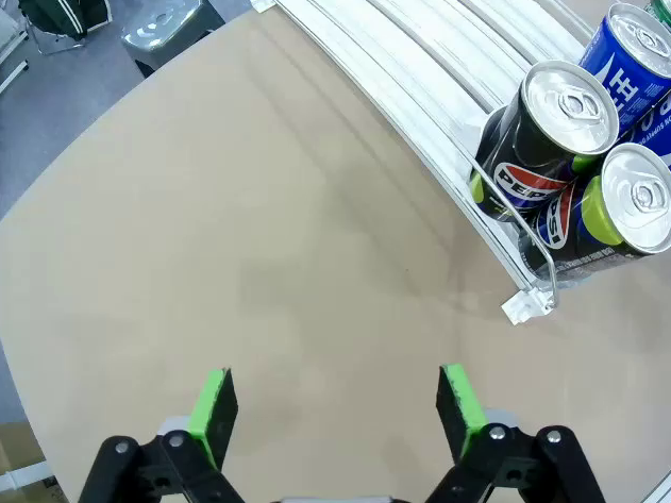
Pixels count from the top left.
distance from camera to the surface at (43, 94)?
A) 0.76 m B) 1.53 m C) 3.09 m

B) 1.53 m

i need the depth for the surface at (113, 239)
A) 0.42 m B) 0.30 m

B) 0.30 m

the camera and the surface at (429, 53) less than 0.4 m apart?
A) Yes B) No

A) Yes

